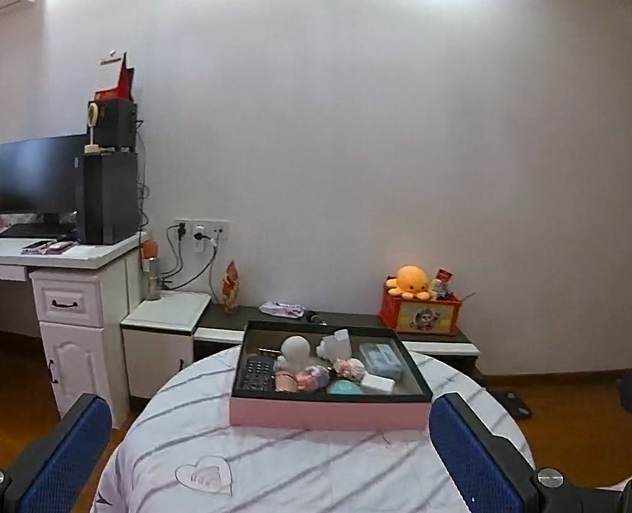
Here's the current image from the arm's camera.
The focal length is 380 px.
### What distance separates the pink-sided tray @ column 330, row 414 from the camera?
48.5 cm

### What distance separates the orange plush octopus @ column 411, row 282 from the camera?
160.5 cm

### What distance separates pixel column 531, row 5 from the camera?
157.2 cm

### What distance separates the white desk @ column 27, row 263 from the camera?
111.3 cm

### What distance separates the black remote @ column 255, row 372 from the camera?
58.4 cm

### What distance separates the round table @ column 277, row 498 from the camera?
35.2 cm

